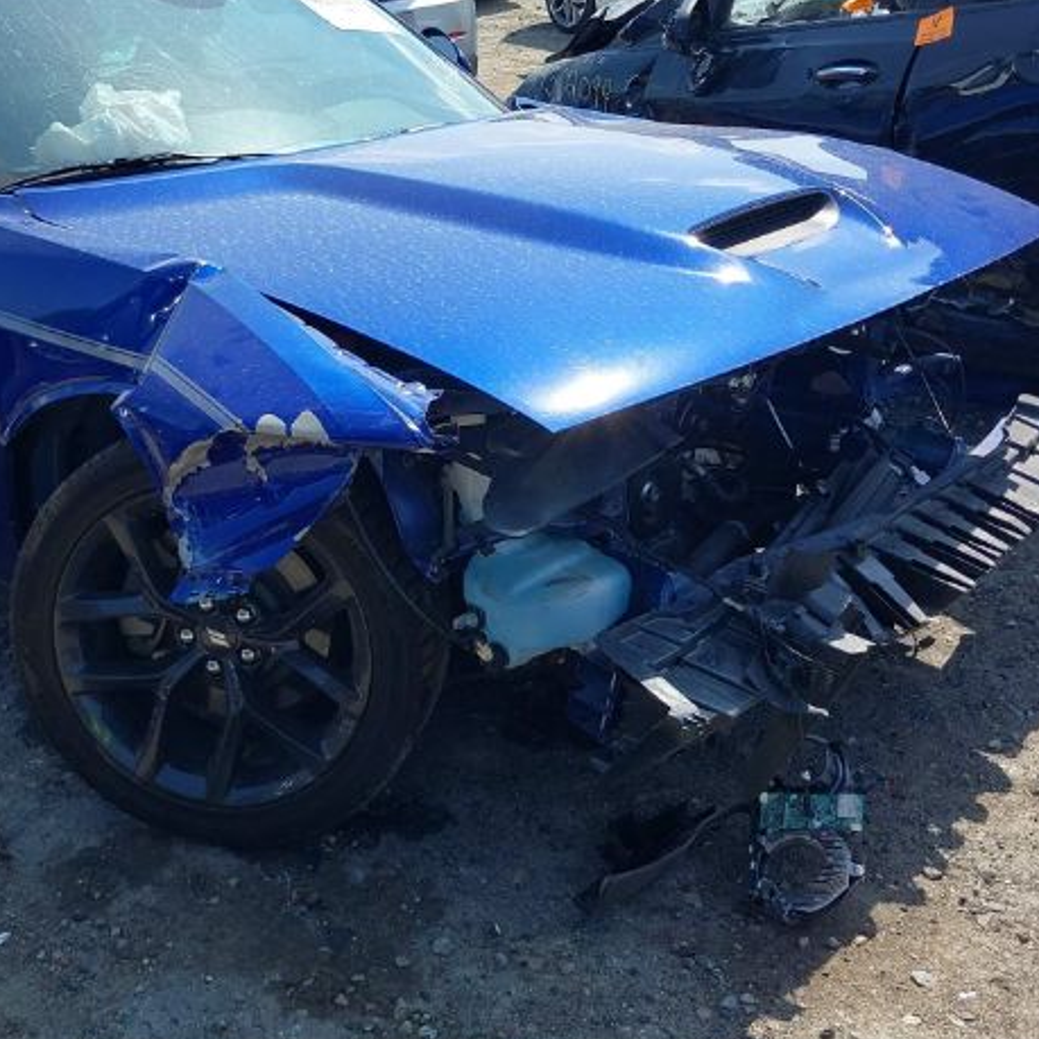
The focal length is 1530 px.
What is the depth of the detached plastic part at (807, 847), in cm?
272.1
